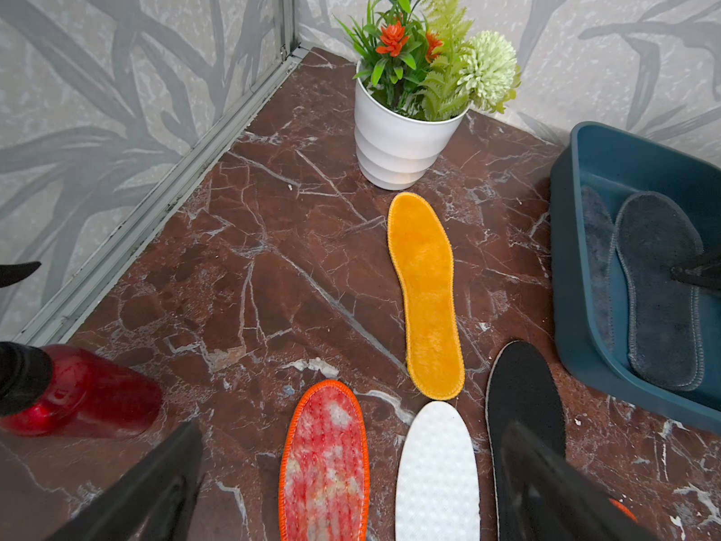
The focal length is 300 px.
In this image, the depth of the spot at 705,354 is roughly 36.8 cm.
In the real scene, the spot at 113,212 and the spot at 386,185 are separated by 33.3 cm, point to point.
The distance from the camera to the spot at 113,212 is 35.5 cm.
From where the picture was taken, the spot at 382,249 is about 36.3 cm away.
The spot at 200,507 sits 23.2 cm from the camera.
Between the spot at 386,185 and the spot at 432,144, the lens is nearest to the spot at 432,144.
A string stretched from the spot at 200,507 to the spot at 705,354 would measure 55.7 cm.
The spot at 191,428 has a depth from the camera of 9.1 cm.
